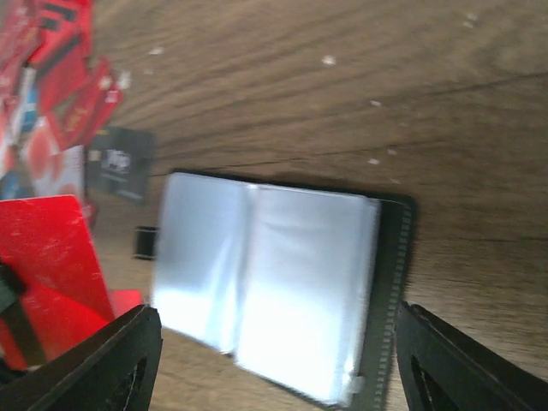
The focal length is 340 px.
### For this image, determine the depth of the point at column 329, row 95. I need it in mm. Just the number.
169

### Can you estimate how far the point at column 329, row 95 is from the point at column 177, row 175? I need it in mm. Just the number.
102

### Relative to the camera, is the point at column 82, row 31 nearer than the point at column 50, row 396?
no

